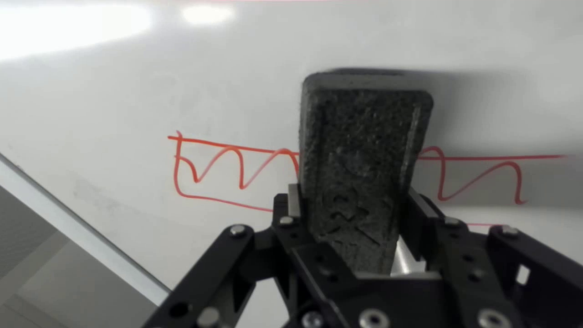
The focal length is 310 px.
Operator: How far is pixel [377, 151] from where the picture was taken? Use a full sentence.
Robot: Pixel [377, 151] sits 13.6 cm from the camera.
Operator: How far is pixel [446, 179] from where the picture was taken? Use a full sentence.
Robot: Pixel [446, 179] sits 18.3 cm from the camera.
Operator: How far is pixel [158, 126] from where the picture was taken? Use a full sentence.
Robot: Pixel [158, 126] sits 19.5 cm from the camera.
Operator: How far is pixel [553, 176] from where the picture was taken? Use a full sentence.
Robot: Pixel [553, 176] sits 17.4 cm from the camera.
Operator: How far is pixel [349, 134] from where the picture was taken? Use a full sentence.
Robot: Pixel [349, 134] sits 13.3 cm from the camera.
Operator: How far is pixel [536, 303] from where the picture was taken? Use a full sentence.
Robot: Pixel [536, 303] sits 10.4 cm from the camera.
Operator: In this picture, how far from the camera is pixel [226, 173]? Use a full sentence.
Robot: Pixel [226, 173] sits 20.6 cm from the camera.
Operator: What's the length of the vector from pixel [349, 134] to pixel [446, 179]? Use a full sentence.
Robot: The actual distance between pixel [349, 134] and pixel [446, 179] is close to 8.6 cm.
